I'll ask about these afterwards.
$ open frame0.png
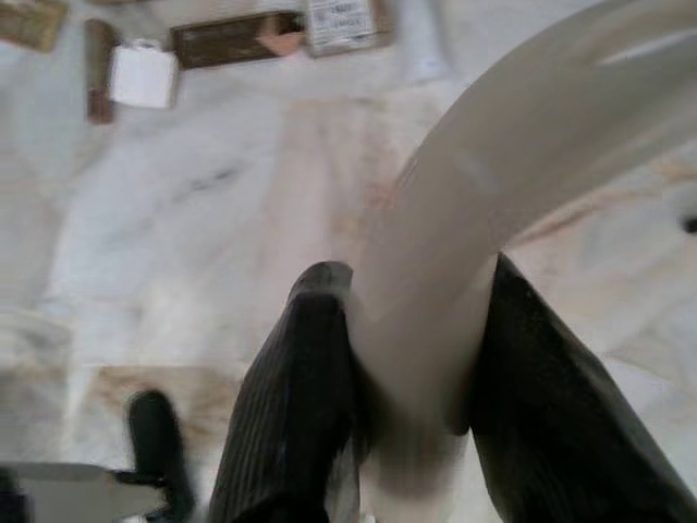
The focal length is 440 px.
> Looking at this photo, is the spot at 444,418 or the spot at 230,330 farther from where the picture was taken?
spot at 230,330
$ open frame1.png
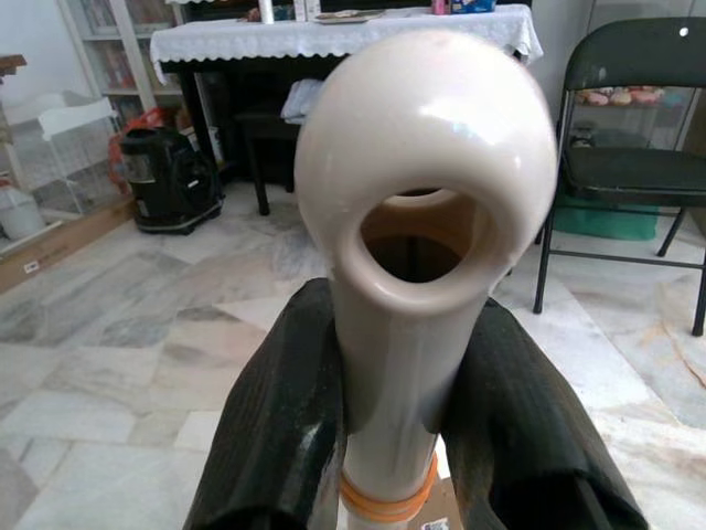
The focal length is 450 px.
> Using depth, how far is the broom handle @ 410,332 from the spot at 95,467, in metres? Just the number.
1.147
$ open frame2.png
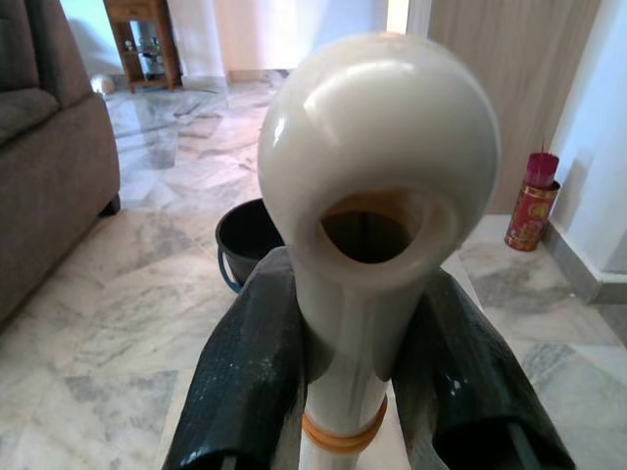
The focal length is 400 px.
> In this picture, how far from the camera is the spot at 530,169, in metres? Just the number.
1.208
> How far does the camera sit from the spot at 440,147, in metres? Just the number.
0.066
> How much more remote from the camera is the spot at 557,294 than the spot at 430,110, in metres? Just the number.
1.099
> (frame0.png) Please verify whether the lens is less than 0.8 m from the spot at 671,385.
yep
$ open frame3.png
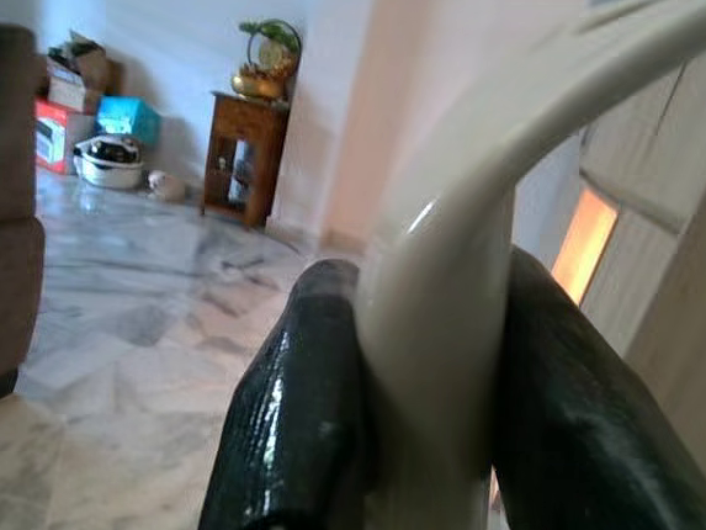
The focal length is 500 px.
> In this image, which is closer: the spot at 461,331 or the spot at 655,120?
spot at 461,331
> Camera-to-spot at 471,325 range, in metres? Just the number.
0.063
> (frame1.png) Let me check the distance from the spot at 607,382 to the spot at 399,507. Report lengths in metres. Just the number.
1.175
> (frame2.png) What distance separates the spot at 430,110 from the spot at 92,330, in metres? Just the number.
1.308
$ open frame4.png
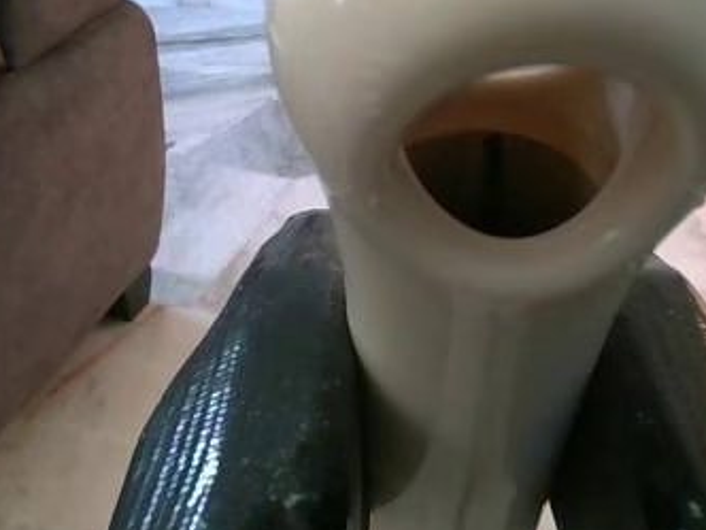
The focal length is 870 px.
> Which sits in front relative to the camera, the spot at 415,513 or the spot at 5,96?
spot at 415,513
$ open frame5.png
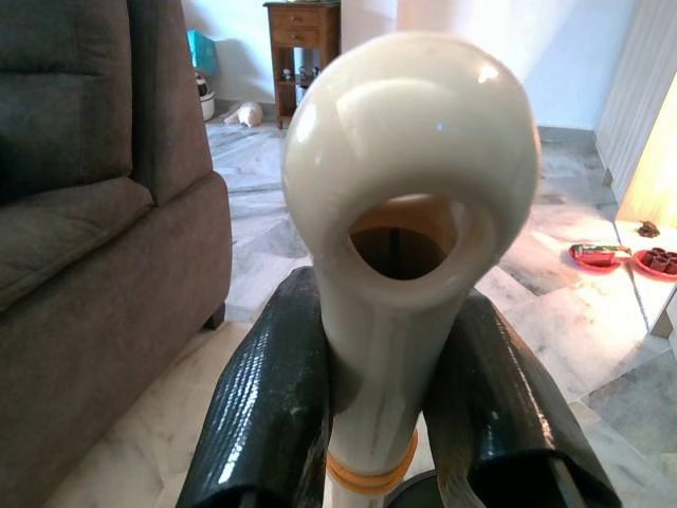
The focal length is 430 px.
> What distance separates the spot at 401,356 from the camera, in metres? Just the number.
0.065
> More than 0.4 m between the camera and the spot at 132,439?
yep
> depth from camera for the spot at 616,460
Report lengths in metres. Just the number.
0.902
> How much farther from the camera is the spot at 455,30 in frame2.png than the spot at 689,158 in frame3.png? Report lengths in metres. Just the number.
0.301
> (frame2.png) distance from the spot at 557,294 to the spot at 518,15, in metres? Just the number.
0.797
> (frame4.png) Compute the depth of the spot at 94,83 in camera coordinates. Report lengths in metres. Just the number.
0.945
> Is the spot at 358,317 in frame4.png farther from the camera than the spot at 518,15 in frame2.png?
nope
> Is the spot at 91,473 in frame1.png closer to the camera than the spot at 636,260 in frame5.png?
yep
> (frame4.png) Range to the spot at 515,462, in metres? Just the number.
0.075
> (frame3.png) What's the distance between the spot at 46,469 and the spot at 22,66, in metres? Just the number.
0.817
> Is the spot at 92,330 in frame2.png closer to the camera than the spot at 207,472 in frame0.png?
nope
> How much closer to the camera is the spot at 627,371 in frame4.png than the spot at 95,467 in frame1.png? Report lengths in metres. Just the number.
0.888
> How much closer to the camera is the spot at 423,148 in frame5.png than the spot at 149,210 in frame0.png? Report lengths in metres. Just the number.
0.629
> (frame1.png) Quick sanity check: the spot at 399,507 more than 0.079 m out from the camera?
yep
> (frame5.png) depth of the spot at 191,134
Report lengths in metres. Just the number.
0.929
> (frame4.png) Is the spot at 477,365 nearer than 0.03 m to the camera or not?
nope
